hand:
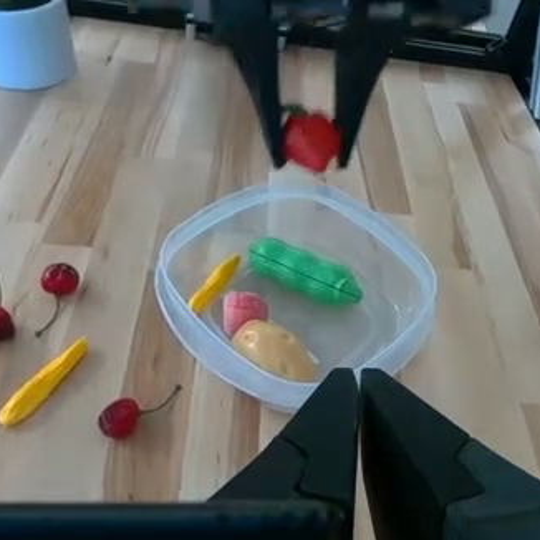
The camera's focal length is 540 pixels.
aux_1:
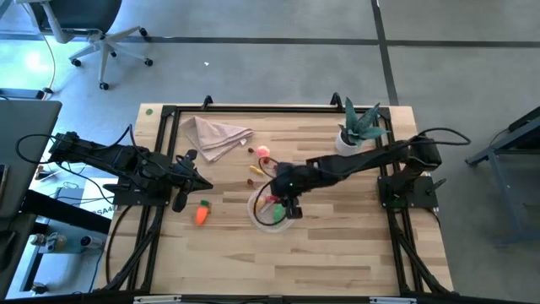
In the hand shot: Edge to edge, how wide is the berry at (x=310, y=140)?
1.1 in.
